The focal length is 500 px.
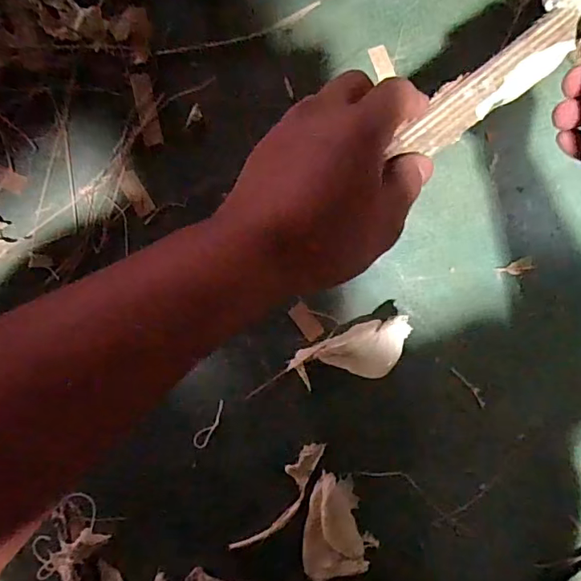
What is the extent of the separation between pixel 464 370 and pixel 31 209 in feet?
1.438

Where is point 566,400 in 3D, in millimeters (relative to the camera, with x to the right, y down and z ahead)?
(282, 112, 513)

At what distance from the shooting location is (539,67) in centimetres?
29.5

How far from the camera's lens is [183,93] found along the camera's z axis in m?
0.470

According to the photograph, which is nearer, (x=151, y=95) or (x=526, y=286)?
(x=151, y=95)

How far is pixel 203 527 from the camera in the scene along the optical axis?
1.627 ft

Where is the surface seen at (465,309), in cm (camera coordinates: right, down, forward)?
(17.4, 1.9, 50.0)

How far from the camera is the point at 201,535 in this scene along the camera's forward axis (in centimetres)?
49.8

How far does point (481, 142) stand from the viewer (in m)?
0.501

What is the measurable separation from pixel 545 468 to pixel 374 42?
1.509 feet

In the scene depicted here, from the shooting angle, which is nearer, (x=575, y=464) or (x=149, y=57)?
(x=149, y=57)

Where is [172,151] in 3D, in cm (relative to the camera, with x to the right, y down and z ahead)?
(-11.0, -13.1, 47.0)

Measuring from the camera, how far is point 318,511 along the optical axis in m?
0.473

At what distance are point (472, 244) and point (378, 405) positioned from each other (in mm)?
188

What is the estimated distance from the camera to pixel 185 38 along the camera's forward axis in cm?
47.2

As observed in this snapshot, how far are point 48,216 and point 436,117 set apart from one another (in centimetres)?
34.7

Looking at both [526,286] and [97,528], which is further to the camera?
[526,286]

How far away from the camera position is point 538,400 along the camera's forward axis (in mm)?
509

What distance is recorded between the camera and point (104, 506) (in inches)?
17.89

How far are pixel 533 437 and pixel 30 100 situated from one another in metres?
0.578

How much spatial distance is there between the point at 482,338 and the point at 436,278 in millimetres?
77
